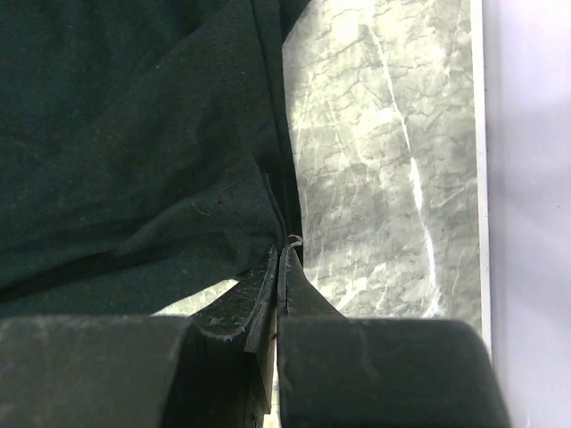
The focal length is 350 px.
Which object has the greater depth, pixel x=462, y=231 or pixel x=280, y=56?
pixel x=462, y=231

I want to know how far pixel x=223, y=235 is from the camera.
approx. 204 millimetres

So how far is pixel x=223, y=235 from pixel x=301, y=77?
approx. 100 millimetres

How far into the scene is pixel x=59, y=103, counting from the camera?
approx. 186 millimetres

